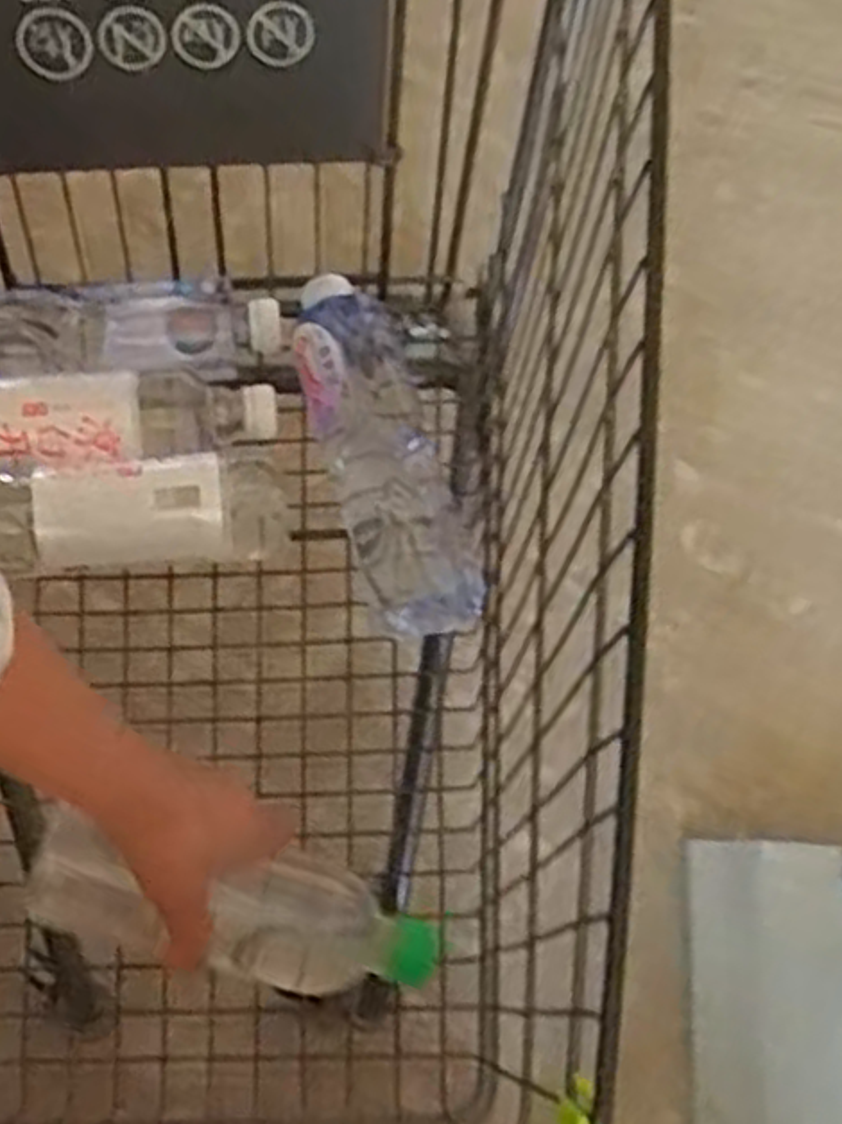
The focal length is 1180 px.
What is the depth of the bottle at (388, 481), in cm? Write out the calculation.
Endpoints: (327, 275), (441, 638)
Physical span ≈ 22.6 cm
Span in pixels = sqrt((441 - 327)^2 + (638 - 275)^2) = 380 px
Depth = focal length * physical span / span in pixels = 1180 * 22.6 / 380 = 70.2 cm
